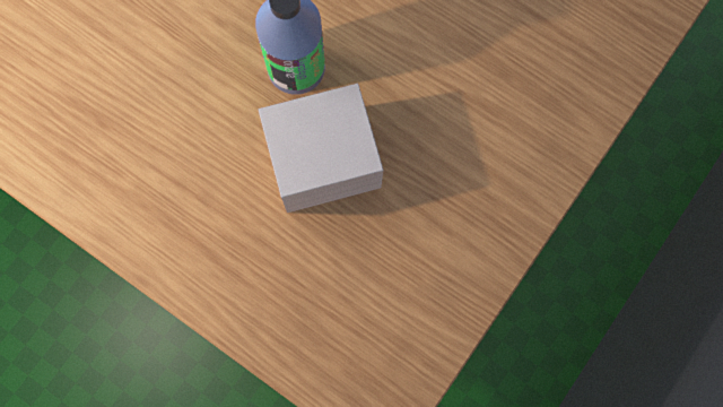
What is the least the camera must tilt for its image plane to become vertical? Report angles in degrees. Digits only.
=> 78
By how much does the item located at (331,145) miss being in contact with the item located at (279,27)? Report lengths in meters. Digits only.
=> 0.03
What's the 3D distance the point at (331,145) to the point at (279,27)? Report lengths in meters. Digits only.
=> 0.13
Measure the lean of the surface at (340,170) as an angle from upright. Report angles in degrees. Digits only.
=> 90
